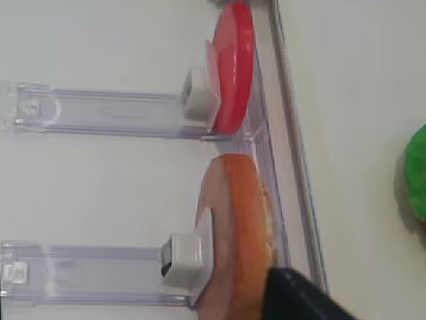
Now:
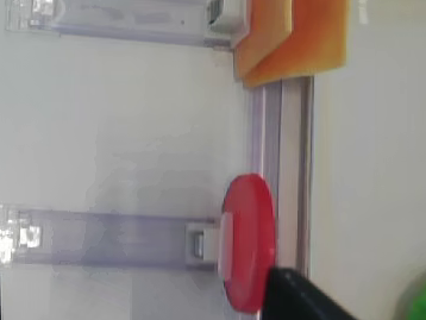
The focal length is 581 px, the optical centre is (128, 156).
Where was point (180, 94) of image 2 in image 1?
[161, 9]
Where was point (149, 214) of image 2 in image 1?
[142, 93]
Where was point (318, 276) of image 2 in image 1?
[312, 144]
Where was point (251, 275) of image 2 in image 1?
[236, 69]
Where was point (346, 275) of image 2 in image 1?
[340, 142]
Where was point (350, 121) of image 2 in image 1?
[316, 27]
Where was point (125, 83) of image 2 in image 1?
[113, 2]
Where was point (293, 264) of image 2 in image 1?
[285, 131]
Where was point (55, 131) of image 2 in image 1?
[53, 33]
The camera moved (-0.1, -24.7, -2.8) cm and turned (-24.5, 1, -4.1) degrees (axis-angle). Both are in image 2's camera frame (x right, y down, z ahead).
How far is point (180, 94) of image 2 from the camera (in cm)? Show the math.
Match in image 1: (161, 9)
Lens distortion: small
With the camera's turn undone = (161, 9) rotated by (24.5, -1, 4.1) degrees = (181, -305)
Parallax in y = -305 - 94 = -399 px
Pixels from centre = -305 - 156 = -461 px
Depth = (focal length × move down - pixels from centre × move ahead) / parallax = (581 × (-24.7) - (-461) × (-2.8)) / (-399) = (-14350.7 - 1290.8) / (-399) = -15641.5 / (-399) = 39.2 cm
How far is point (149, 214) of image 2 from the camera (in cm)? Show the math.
Match in image 1: (142, 93)
Lens distortion: small
With the camera's turn undone = (142, 93) rotated by (24.5, -1, 4.1) degrees = (148, -187)
Parallax in y = -187 - 214 = -401 px
Pixels from centre = -187 - 156 = -343 px
Depth = (focal length × move down - pixels from centre × move ahead) / parallax = (581 × (-24.7) - (-343) × (-2.8)) / (-401) = (-14350.7 - 960.4) / (-401) = -15311.1 / (-401) = 38.2 cm
